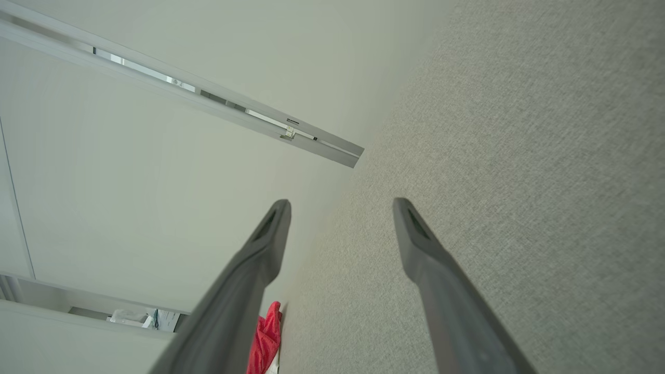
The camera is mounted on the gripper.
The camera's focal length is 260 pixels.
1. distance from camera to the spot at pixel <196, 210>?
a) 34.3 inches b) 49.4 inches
a)
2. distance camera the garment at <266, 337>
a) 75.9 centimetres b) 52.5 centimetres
b)
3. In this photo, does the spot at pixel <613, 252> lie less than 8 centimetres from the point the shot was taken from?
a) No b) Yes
a)
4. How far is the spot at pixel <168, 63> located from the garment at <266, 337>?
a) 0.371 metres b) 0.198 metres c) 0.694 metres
c)
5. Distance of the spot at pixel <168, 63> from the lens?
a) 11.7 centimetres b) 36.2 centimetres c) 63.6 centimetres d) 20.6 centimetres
c)
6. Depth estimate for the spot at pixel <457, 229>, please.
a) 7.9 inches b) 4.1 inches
a)
